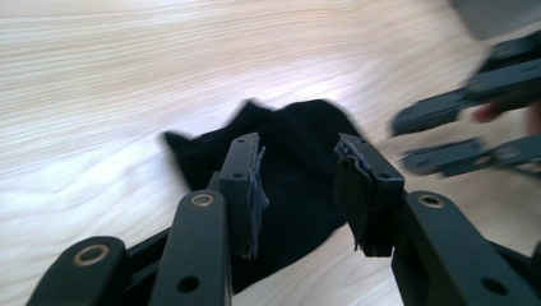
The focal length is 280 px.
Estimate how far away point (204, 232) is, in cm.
6.1
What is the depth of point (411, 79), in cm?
23.5
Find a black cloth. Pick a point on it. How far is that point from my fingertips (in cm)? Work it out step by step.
Where the fingertips would meet: pixel (282, 141), depth ≈ 10.8 cm
Black cloth: pixel (299, 129), depth ≈ 17.7 cm
Forward = object depth - fingertip depth = 17.7 - 10.8 = 6.9 cm
Right of the fingertips ≈ 1.4 cm
Down from the fingertips ≈ -1.0 cm
Straight-line distance = sqrt(forward^2 + right^2 + down^2) = sqrt(6.9^2 + 1.4^2 + (-1.0)^2) = 7.1 cm
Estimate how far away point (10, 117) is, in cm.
13.9
